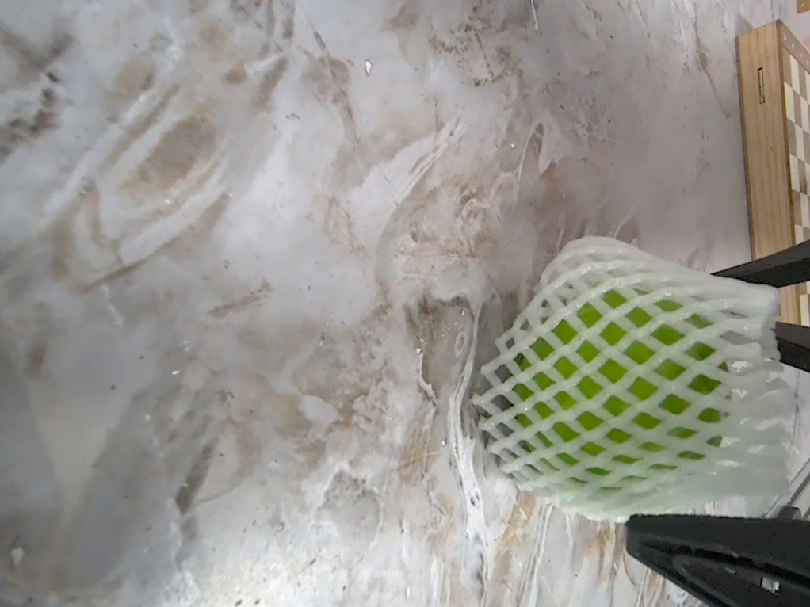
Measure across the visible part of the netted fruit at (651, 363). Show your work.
True size ≈ 8.2 cm
Edges: (606, 519), (681, 265)
Size in pixels = sqrt((681 - 606)^2 + (519 - 265)^2) = 265 px
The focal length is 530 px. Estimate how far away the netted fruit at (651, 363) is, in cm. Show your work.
Distance = focal length * true size / size in pixels = 530 * 8.2 / 265 = 16.4 cm
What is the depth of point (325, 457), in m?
0.151
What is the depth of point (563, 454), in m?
0.177
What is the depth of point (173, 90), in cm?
12.6
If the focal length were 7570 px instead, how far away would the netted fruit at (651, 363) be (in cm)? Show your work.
Distance = focal length * true size / size in pixels = 7570 * 8.2 / 265 = 234.2 cm
